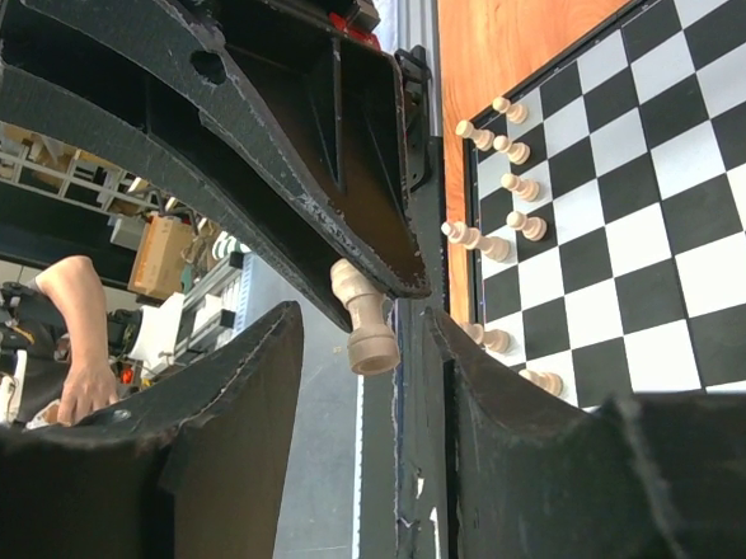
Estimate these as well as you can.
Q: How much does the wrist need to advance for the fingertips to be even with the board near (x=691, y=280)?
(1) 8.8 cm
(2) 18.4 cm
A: 1
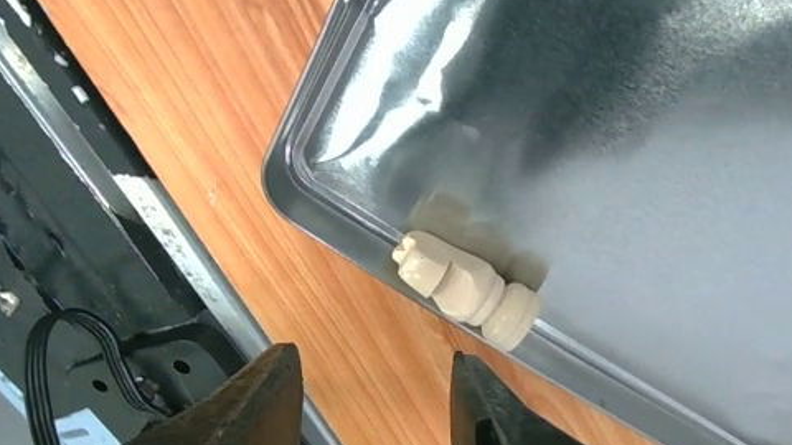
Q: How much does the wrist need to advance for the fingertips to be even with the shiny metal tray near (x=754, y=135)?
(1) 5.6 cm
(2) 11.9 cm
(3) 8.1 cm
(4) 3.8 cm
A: 4
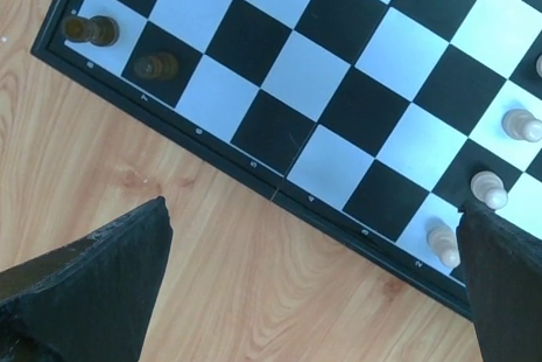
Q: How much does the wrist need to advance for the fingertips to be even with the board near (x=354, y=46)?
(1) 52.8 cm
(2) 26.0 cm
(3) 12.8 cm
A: 3
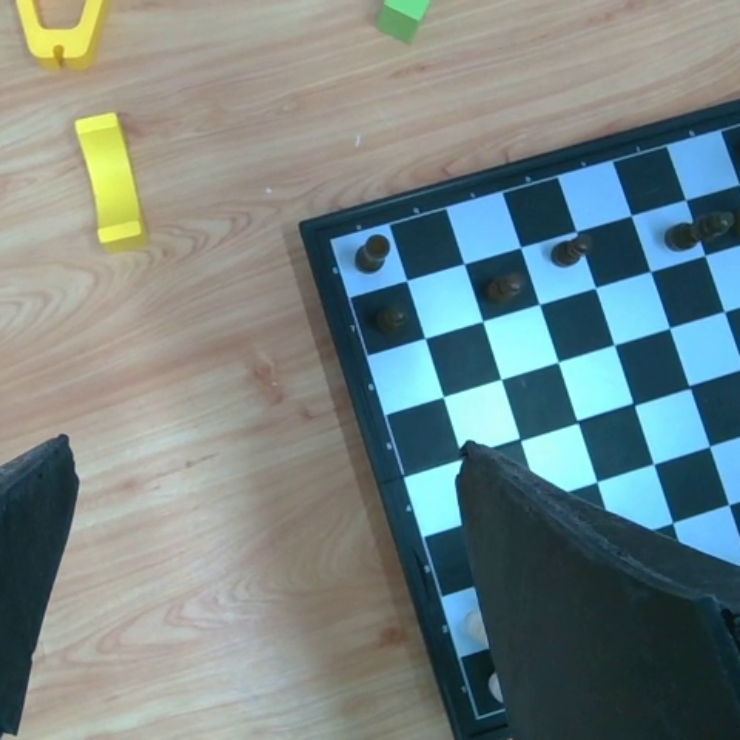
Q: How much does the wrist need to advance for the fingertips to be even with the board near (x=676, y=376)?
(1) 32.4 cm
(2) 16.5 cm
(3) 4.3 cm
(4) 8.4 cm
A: 2
